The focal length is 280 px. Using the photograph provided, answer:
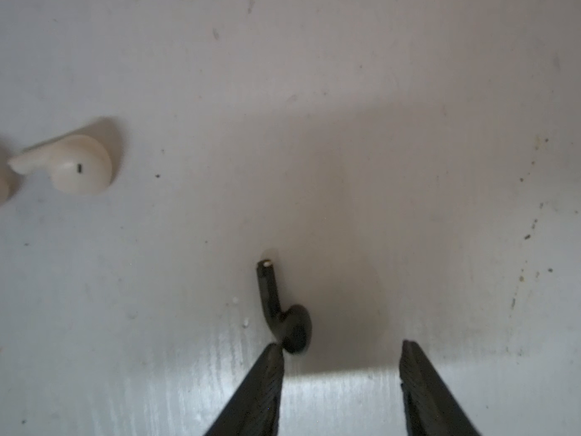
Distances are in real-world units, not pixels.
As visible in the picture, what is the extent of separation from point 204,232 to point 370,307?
6.7 cm

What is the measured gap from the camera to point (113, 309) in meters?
0.113

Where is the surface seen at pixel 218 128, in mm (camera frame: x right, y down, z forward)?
(-24, -30, 103)

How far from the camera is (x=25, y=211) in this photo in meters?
0.112

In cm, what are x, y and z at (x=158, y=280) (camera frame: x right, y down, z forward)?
(-4.5, 2.0, 11.1)

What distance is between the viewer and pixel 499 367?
104mm

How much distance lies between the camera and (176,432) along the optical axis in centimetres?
11.8

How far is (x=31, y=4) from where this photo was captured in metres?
0.104

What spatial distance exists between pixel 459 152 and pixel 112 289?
13.3 centimetres

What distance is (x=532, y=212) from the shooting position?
0.312 ft

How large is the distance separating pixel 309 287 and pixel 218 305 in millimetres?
33

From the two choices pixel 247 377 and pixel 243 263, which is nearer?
pixel 247 377

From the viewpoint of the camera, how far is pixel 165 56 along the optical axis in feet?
0.334

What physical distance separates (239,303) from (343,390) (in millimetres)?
51

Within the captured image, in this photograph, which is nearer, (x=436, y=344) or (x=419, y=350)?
(x=419, y=350)

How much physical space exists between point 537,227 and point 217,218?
0.402 feet

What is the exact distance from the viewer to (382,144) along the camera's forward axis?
3.87 inches

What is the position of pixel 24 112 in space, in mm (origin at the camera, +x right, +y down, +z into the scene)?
(-85, -33, 108)

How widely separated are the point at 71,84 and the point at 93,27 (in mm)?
19

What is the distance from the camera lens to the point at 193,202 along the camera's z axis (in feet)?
0.350
